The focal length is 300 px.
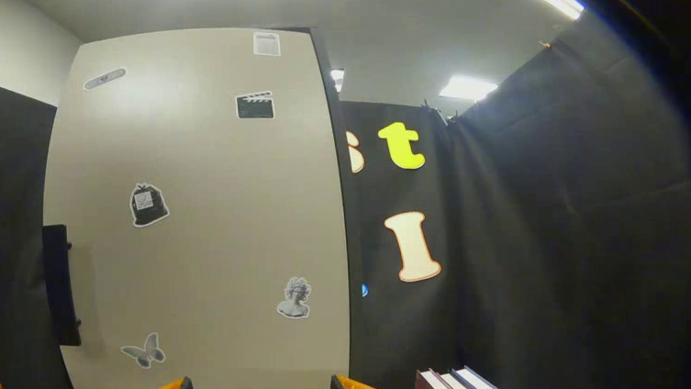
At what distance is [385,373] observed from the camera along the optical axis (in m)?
0.97

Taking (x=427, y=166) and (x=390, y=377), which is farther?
(x=427, y=166)

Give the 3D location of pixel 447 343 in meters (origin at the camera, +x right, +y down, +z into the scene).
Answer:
(0.421, 0.581, 0.925)

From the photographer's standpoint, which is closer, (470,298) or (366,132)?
(470,298)

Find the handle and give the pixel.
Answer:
(61, 284)

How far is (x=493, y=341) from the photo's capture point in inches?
31.42

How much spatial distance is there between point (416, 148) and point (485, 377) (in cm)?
114.8

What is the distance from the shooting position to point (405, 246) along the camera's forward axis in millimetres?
1199

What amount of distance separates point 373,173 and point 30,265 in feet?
4.92

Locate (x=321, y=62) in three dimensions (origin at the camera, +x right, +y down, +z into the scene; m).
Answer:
(-0.020, -0.230, 0.412)

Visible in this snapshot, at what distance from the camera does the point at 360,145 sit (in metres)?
1.40

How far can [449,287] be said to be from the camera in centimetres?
103.2

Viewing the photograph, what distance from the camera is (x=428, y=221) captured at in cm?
123.5

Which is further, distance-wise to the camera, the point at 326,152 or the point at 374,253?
the point at 374,253

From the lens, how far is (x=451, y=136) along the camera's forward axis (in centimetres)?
129.4

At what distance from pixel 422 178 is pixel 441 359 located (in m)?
0.88

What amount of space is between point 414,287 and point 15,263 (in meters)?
1.53

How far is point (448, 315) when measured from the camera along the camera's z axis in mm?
978
